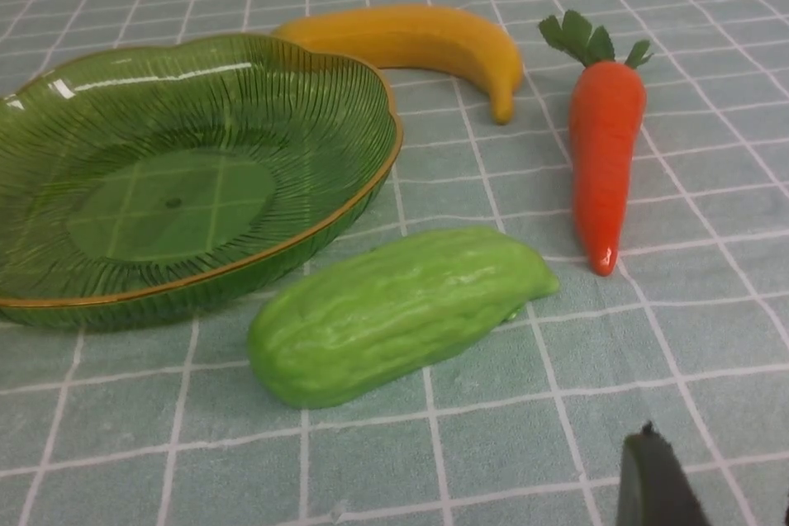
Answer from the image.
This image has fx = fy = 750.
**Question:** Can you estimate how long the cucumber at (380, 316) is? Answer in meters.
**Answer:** 0.117 m.

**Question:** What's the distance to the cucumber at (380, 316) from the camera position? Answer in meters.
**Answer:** 0.264 m.

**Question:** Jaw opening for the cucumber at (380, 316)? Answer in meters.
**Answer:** 0.048 m.

